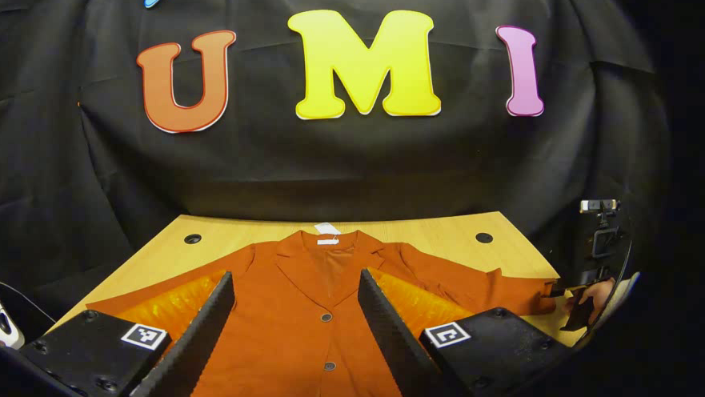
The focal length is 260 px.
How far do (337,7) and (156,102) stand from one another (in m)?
0.559

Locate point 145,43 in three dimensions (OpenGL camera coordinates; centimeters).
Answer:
(-57.1, 49.7, -41.5)

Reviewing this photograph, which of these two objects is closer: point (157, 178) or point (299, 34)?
point (299, 34)

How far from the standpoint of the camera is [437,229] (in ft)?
2.323

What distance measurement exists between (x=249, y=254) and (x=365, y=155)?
1.309ft

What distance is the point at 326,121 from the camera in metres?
0.557

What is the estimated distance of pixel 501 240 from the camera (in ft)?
2.050

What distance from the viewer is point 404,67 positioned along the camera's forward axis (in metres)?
0.505

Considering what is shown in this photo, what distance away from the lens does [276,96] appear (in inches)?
20.71

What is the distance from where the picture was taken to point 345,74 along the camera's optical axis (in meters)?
0.507

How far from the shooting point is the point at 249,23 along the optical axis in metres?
0.444

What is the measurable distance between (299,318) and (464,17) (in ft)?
2.766

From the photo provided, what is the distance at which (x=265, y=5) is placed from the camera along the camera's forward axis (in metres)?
0.424

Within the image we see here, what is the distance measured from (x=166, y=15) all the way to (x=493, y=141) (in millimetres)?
1004

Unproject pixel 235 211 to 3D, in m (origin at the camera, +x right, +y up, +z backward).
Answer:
(-0.352, -0.052, -0.721)

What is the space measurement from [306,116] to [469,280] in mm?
553

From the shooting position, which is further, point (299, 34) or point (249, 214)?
point (249, 214)

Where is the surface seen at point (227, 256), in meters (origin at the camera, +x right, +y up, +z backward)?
(-0.304, -0.175, -0.574)

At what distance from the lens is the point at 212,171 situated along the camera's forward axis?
60.7 cm

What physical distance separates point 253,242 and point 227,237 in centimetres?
8.7
